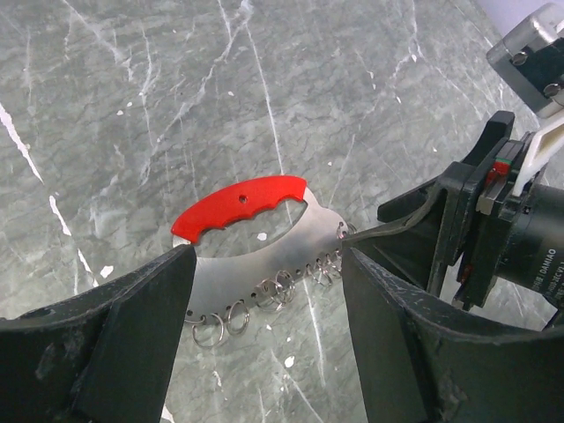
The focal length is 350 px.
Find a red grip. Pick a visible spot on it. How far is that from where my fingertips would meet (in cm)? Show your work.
Where the fingertips would meet: pixel (284, 257), depth ≈ 14.9 cm
Red grip: pixel (240, 202), depth ≈ 27.1 cm
Ahead = object depth − fingertip depth = 27.1 − 14.9 = 12.2 cm
Right of the fingertips ≈ -3.3 cm
Down from the fingertips ≈ -2.8 cm
Total distance = √(ahead² + right² + down²) = √(12.2² + (-3.3)² + (-2.8)²) = 12.9 cm
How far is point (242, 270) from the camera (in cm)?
25.4
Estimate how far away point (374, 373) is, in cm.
9.5
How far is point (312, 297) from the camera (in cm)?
27.1
